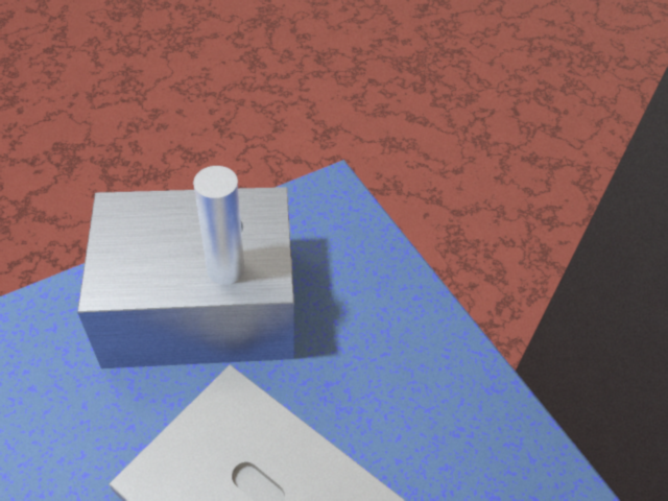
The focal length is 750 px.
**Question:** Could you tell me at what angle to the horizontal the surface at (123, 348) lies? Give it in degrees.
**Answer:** 90

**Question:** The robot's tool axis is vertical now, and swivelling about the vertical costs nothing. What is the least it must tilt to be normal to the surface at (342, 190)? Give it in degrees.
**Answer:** 0

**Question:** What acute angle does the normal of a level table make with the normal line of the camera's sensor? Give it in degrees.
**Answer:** 37

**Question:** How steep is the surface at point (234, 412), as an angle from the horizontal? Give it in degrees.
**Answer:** 0

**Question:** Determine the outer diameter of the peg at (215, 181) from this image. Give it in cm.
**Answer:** 1.9

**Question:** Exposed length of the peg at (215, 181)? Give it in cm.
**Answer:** 6.5

